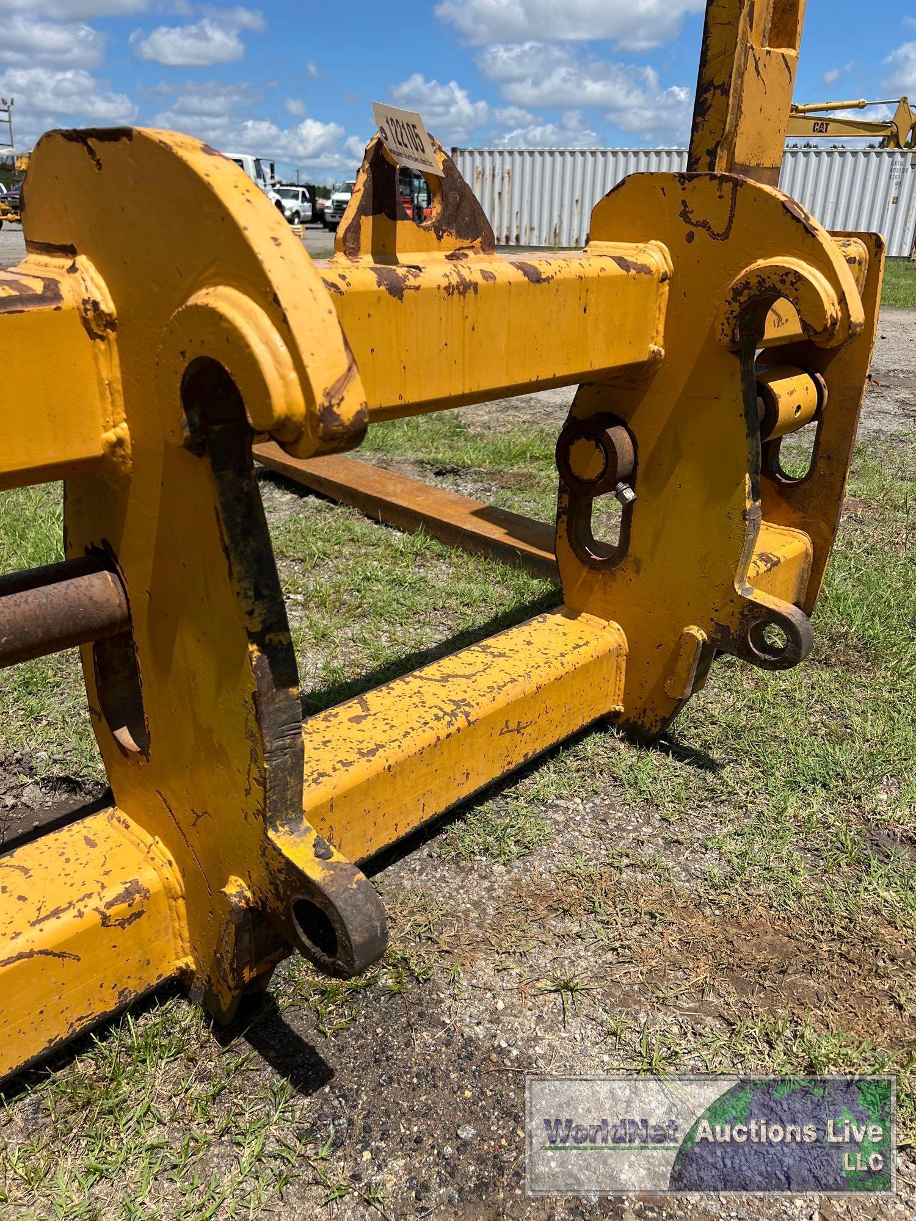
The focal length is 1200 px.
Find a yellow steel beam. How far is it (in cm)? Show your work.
Pixel: (494, 321)
Edges: (348, 336), (663, 304)
Size in the image = sqrt((663 - 348)^2 + (336 - 304)^2) = 317 px
True size: about 44.0 cm
Depth = focal length * true size / size in the image = 1200 * 44.0 / 317 = 166.6 cm
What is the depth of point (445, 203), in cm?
177.5
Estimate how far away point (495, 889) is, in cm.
186.9
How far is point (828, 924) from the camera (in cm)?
180.4
